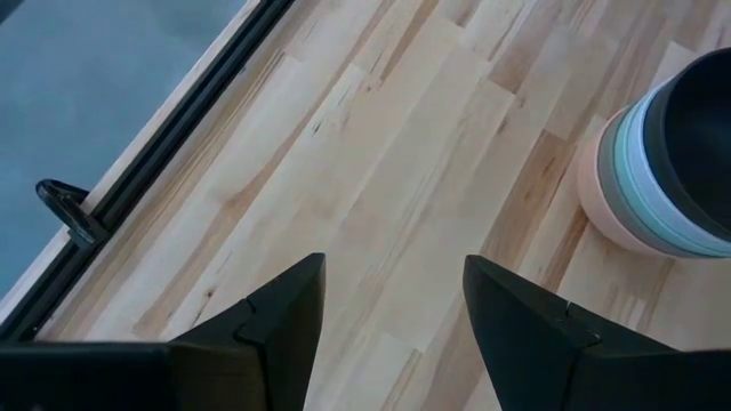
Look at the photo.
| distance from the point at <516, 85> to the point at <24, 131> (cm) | 157.0 |
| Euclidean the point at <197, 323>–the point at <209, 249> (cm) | 7.1 |
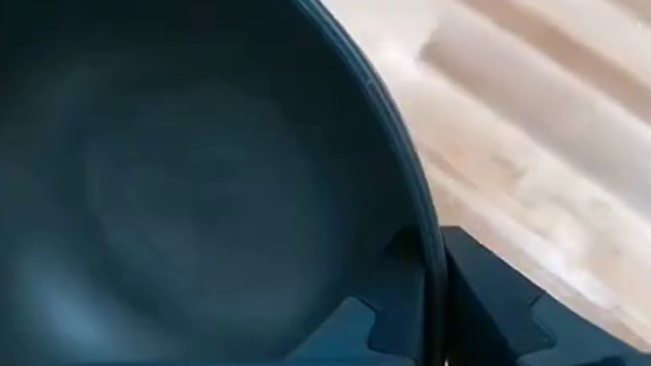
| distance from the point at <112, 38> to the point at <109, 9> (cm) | 0.9 |
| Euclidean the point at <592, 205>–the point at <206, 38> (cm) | 26.1 |
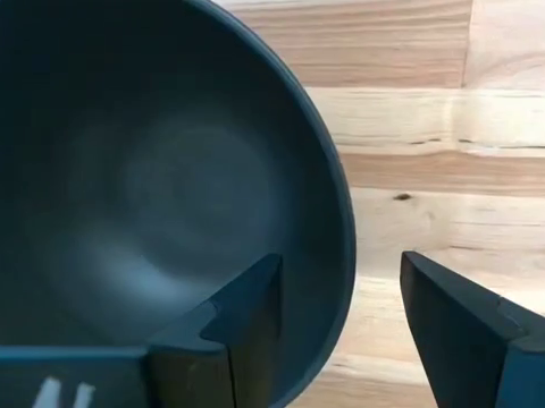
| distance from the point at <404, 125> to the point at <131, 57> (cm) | 11.4 |
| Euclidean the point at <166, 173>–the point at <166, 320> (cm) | 6.8 |
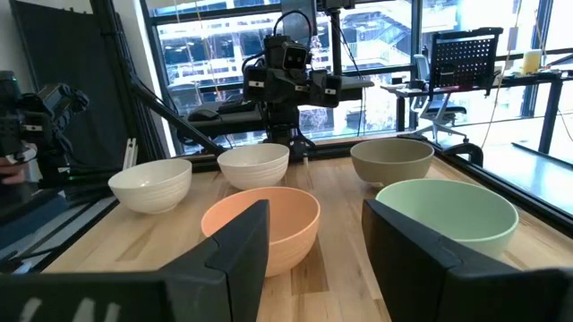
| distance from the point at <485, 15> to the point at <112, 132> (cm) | 430.0 |
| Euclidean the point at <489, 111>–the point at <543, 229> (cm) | 372.1 |
